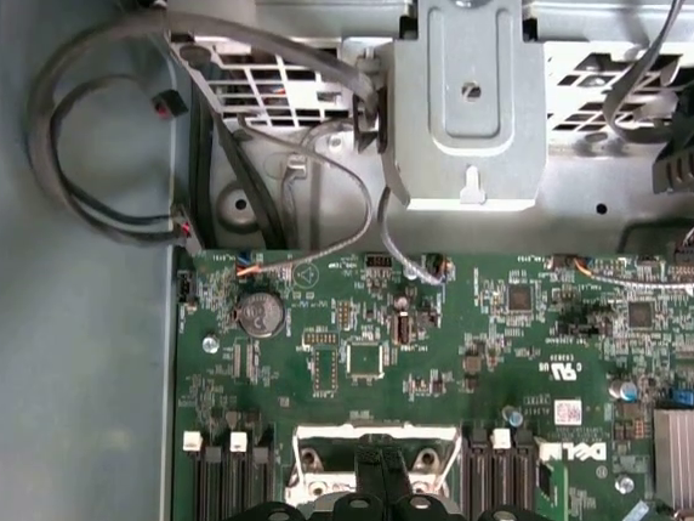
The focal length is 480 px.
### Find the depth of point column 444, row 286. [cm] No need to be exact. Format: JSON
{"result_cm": 23}

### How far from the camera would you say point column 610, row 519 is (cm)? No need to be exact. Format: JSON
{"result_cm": 22}

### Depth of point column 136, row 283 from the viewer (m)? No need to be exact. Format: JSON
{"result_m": 0.19}

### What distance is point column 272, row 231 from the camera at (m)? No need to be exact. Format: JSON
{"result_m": 0.24}

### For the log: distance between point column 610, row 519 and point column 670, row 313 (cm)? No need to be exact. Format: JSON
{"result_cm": 10}

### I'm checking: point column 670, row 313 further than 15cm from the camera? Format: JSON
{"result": true}

